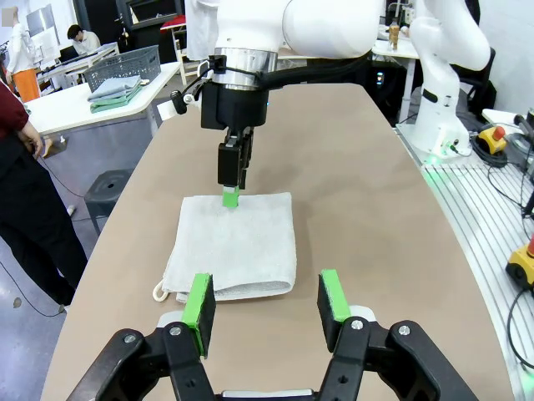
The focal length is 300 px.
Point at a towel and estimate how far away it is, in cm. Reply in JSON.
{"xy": [244, 244], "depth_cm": 44.1}
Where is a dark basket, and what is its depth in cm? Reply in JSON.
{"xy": [142, 62], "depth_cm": 105.9}
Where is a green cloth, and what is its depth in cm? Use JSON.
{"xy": [104, 104], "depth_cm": 95.3}
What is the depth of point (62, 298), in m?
1.160
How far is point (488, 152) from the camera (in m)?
0.805
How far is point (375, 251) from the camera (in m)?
0.413
